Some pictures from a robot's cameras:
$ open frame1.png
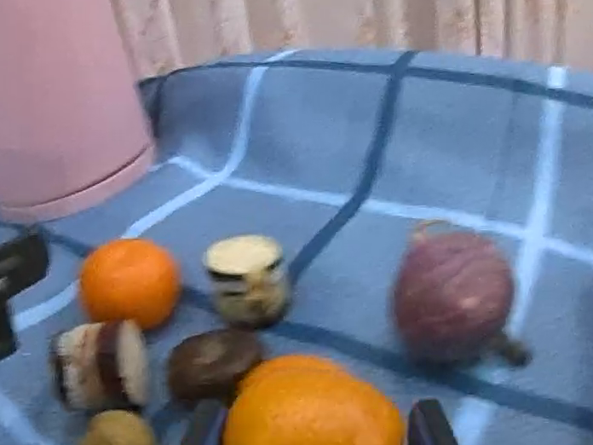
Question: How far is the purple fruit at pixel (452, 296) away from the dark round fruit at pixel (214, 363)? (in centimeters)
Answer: Approx. 8.5 cm.

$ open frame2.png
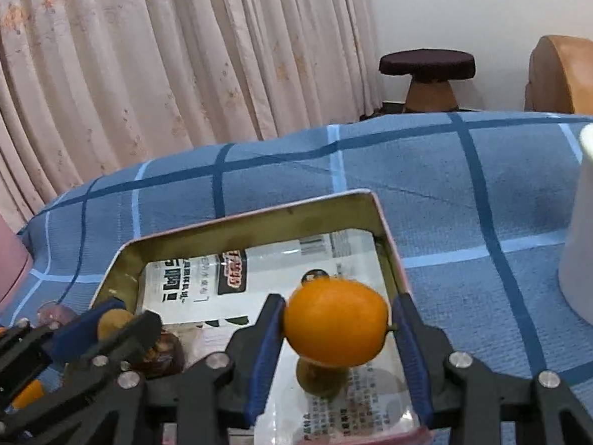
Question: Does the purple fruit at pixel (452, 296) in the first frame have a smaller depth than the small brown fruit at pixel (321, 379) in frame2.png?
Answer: No.

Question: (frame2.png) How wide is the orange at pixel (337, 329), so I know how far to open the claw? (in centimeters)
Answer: Approx. 3.8 cm.

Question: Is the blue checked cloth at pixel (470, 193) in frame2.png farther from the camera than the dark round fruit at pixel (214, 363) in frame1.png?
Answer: Yes.

